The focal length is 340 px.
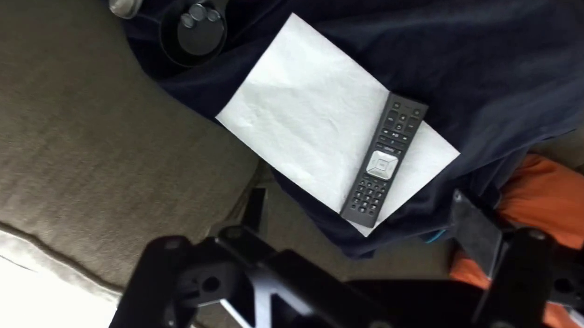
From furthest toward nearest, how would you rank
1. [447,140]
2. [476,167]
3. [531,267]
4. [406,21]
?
[476,167] > [447,140] > [406,21] > [531,267]

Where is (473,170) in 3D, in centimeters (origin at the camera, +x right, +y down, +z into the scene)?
(27.1, 1.0, 51.0)

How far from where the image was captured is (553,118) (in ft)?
1.534

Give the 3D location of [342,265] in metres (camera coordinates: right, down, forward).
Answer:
(0.085, 0.170, 0.572)

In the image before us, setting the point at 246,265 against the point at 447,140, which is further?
the point at 447,140

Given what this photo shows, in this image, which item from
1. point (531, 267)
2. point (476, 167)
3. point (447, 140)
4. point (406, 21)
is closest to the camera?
point (531, 267)

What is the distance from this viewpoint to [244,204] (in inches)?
22.29

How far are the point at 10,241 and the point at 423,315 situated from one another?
1.562 ft

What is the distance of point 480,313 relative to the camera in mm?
73

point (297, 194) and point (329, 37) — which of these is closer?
point (329, 37)

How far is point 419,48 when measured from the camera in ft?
1.408

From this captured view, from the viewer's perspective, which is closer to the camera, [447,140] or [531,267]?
[531,267]

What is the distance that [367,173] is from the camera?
462 millimetres

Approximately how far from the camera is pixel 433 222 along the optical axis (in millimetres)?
496

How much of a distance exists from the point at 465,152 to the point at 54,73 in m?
0.531

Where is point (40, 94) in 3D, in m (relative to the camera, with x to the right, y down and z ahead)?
(-0.295, -0.082, 0.404)

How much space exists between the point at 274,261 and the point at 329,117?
38.0 cm

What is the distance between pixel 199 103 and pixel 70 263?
258mm

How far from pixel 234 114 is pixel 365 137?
18.1cm

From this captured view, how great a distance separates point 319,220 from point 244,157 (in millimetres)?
158

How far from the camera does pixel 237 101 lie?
46.6 cm

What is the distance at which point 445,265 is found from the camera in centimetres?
65.3

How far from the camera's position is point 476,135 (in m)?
0.446
